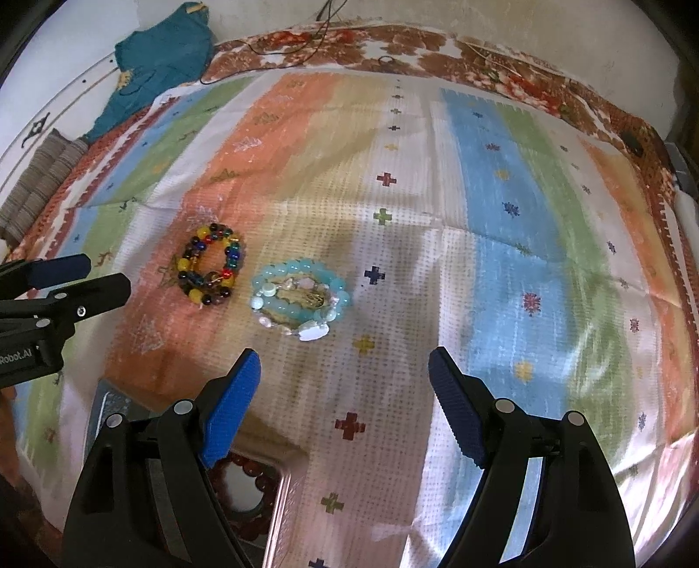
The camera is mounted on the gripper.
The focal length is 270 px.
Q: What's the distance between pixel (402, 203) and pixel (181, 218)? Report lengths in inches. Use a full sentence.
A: A straight line from pixel (402, 203) to pixel (181, 218) would be 9.4 in long.
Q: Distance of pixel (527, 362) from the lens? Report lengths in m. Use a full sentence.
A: Seen from the camera, pixel (527, 362) lies at a depth of 0.177 m.
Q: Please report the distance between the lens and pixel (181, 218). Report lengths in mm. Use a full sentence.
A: Pixel (181, 218) appears at a camera distance of 253 mm.
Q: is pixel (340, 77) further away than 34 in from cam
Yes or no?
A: no
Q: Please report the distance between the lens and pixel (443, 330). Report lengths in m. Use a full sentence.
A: Measured from the camera, pixel (443, 330) is 0.189 m away.
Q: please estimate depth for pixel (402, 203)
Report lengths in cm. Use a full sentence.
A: The camera is separated from pixel (402, 203) by 24.5 cm.
